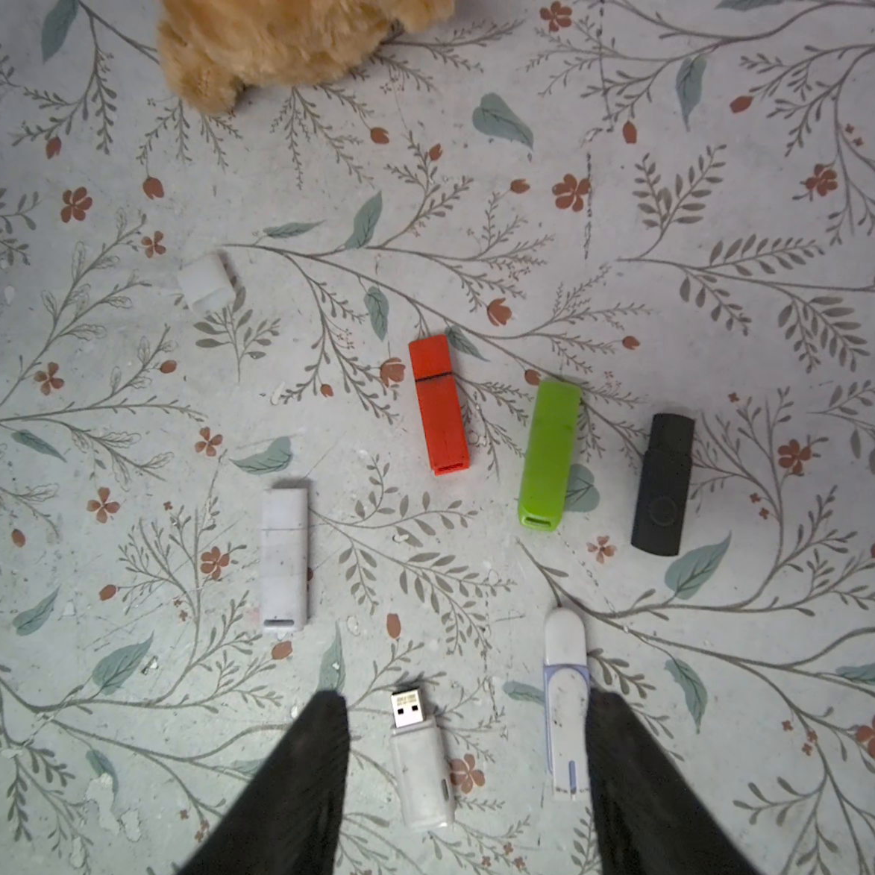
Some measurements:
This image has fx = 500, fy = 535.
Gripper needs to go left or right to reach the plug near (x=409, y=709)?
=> Easy: left.
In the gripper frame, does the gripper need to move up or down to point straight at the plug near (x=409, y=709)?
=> Move down.
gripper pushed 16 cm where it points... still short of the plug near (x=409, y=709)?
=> No
